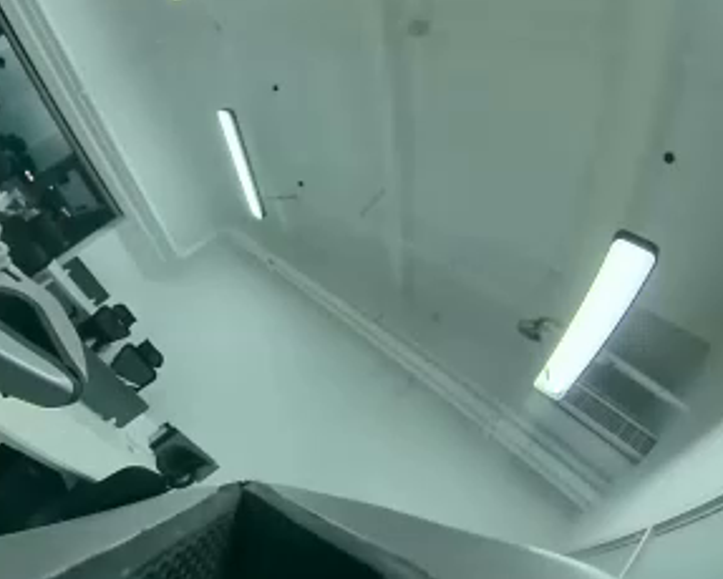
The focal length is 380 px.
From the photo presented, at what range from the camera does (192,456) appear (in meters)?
1.427

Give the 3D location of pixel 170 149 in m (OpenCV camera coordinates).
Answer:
(-2.270, -1.774, 4.118)

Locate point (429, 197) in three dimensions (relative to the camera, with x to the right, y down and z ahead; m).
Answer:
(0.580, -0.759, 3.237)

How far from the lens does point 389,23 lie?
2.411m

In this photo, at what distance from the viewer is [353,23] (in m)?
2.553

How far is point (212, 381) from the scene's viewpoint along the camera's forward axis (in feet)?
12.810

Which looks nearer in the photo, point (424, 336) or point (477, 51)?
point (477, 51)

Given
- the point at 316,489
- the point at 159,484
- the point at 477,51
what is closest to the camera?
the point at 159,484

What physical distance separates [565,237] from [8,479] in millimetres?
3397

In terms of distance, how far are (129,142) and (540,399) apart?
483.3cm

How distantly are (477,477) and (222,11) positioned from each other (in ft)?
16.103

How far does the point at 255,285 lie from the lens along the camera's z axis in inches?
191.86

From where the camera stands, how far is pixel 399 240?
12.397ft

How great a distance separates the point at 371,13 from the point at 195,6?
217.0 cm

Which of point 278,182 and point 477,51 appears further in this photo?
point 278,182

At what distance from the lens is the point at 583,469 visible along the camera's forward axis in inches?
108.54

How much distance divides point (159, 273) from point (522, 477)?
509.9 centimetres

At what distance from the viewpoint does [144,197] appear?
395.6 cm

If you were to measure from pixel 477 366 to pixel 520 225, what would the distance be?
1.460 metres

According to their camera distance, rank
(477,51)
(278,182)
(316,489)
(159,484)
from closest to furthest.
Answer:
(159,484), (477,51), (316,489), (278,182)

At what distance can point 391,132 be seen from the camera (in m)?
3.029

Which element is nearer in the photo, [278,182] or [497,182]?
[497,182]

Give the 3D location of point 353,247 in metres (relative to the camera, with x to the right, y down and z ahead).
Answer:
(-0.076, -0.464, 4.298)
